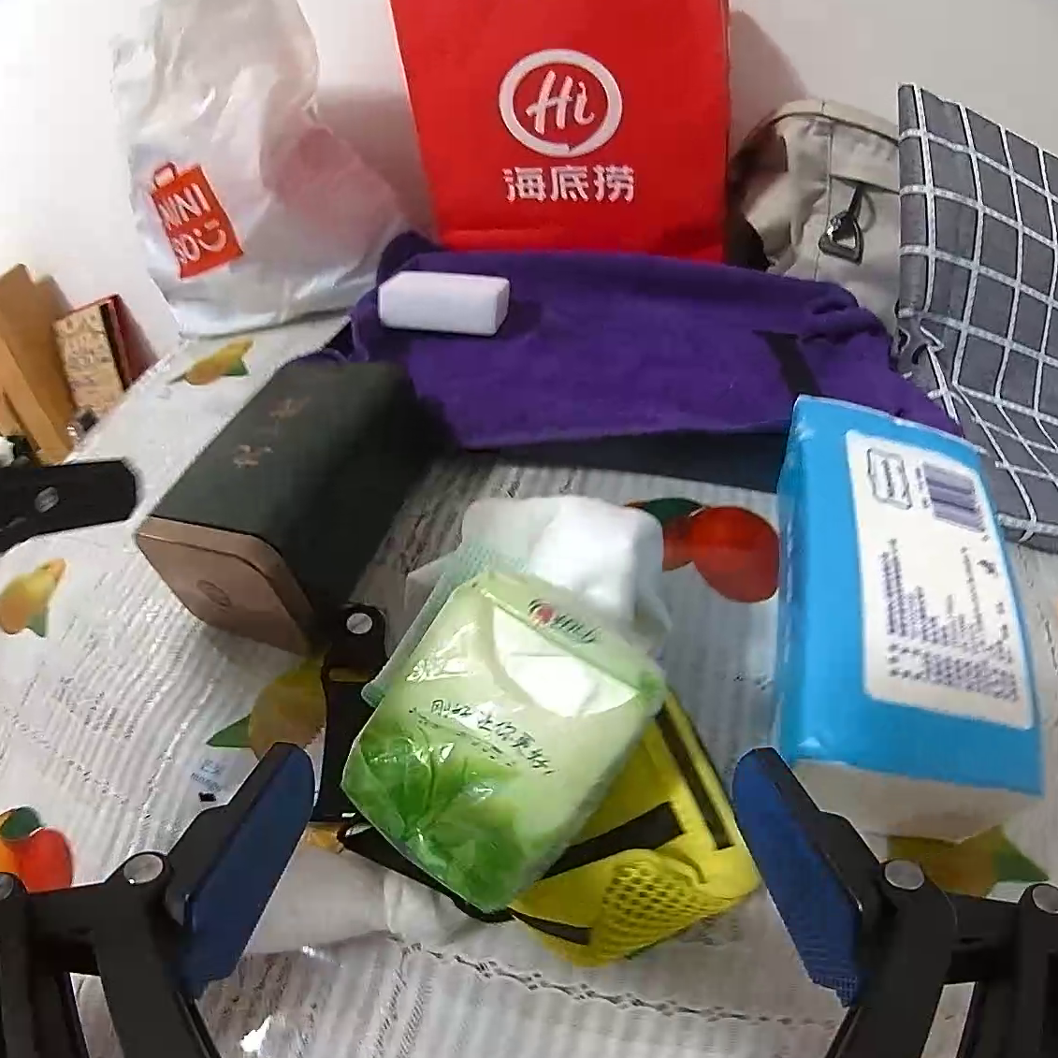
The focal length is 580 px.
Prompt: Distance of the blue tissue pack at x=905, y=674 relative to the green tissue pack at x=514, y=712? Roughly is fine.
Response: 108 mm.

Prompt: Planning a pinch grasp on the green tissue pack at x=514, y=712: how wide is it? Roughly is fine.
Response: 58 mm.

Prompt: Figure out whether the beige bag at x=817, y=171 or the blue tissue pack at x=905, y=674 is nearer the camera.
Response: The blue tissue pack.

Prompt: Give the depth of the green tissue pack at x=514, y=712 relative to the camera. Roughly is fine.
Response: 133 mm.

